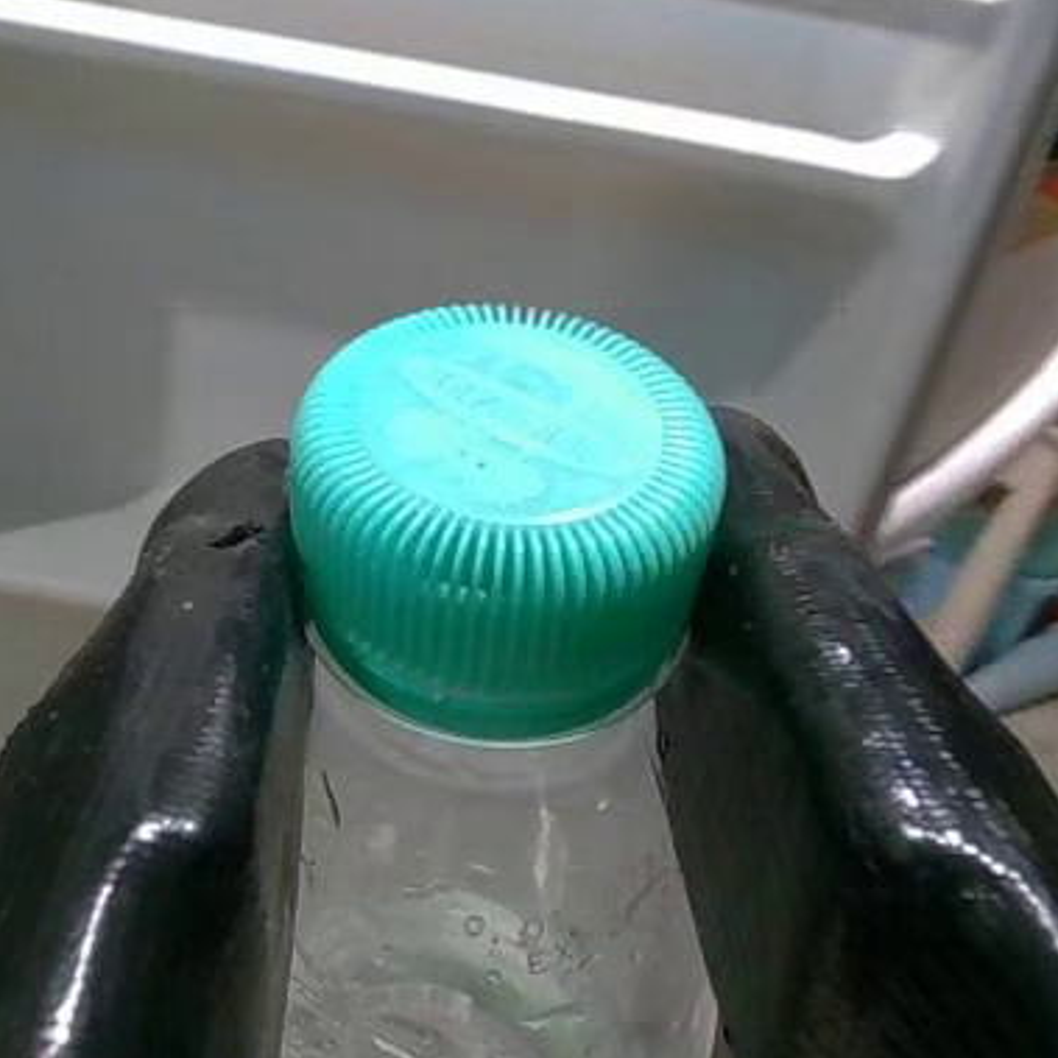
Q1. What distance separates the ribbed teal screw cap from the camera? Measure in inches. Format: JSON
A1. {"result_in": 2.9}

Q2. Please work out how wide the ribbed teal screw cap is. Measure in inches. Format: JSON
A2. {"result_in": 1.1}

